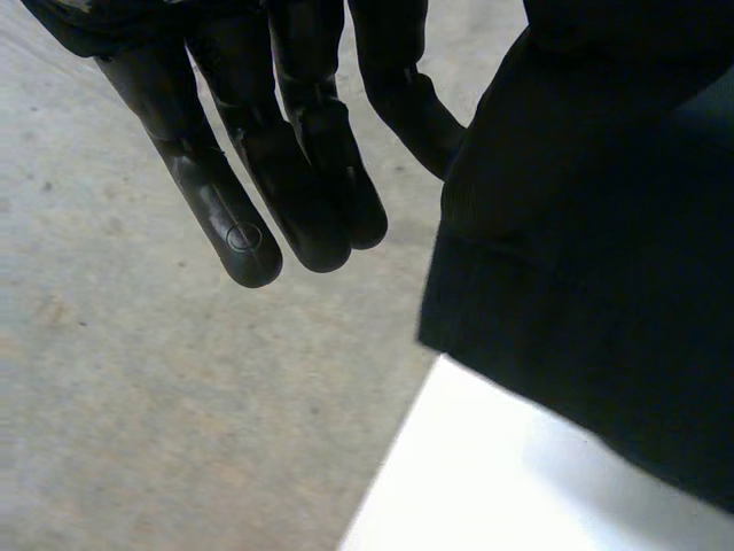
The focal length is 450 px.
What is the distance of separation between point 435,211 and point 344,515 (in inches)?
14.91

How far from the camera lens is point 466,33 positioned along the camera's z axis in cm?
59.4

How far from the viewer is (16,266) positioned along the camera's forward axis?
0.490 m

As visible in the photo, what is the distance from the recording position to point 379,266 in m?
0.551

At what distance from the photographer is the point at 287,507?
510 mm

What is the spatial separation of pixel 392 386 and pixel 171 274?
0.289 meters

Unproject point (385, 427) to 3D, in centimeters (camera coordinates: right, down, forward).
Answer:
(2.1, 17.6, 53.4)

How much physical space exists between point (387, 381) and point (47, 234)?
1.376 feet

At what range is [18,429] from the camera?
476 mm

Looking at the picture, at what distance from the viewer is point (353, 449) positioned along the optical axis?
20.75 inches

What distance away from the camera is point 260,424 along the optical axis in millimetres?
514

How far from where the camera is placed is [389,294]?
54.9 cm

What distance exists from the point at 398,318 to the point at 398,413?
0.372 ft

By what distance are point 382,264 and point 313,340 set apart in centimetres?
12.3

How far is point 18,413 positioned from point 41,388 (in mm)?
33

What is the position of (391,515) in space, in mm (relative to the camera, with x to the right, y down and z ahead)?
(23, 230, 436)

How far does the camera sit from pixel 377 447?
0.531 m

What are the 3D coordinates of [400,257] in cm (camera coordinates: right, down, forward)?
(4.0, -2.7, 55.5)
